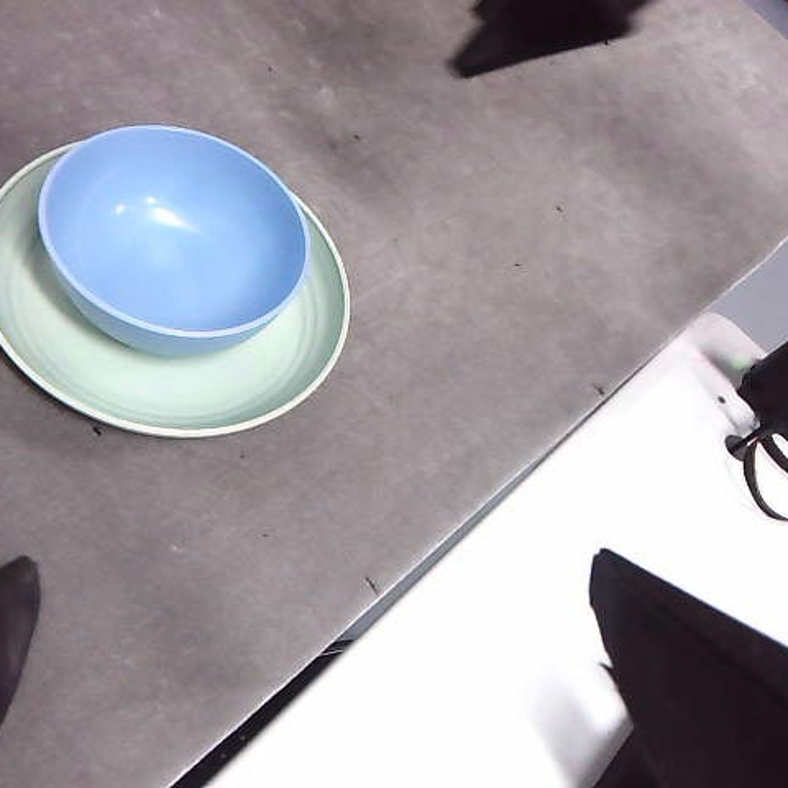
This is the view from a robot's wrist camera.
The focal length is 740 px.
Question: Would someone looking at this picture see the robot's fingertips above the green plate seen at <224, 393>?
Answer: No.

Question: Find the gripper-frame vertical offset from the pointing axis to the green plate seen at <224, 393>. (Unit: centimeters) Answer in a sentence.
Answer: The up/down move of the end effector in its own frame that lines it up with the green plate seen at <224, 393> is 6.8 cm down.

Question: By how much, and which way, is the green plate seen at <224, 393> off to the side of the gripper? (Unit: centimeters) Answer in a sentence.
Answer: In the left-right direction, the green plate seen at <224, 393> is displaced from the claw by 5.1 cm left.

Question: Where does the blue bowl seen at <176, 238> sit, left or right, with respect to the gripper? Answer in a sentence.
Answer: To line up with the blue bowl seen at <176, 238>, the gripper must shift left.

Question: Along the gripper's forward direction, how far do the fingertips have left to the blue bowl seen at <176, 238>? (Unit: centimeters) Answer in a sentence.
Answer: The fingertips would draw even with the blue bowl seen at <176, 238> after a forward move of 33.7 cm.

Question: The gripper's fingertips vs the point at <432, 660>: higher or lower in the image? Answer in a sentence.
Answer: The gripper's fingertips are higher in the image.

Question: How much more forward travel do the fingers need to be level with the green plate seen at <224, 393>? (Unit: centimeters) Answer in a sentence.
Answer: The remaining forward travel before the fingers are even with the green plate seen at <224, 393> is 27.0 cm.

